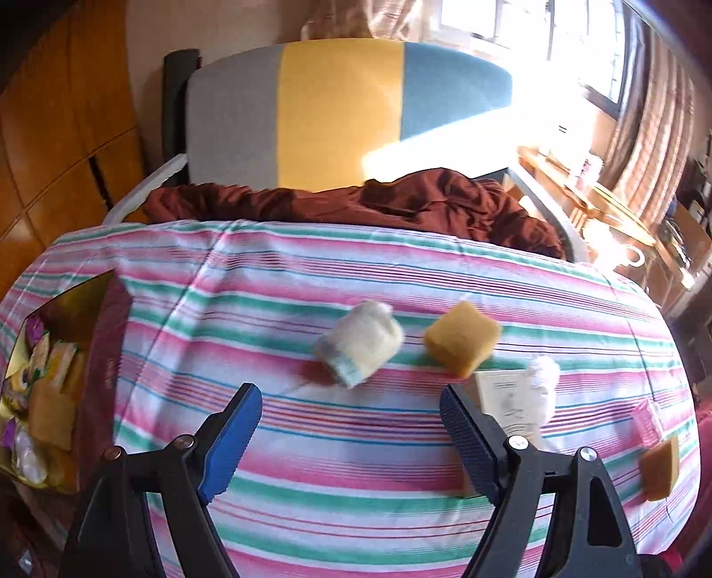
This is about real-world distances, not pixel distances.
d(pixel <306, 356>, pixel <459, 282>)	208 mm
pixel <231, 396> distance from pixel <433, 442>	180 mm
farther from lens, pixel <231, 396> or pixel <459, 282>	Pixel <459, 282>
distance from camera to pixel <433, 442>	204 mm
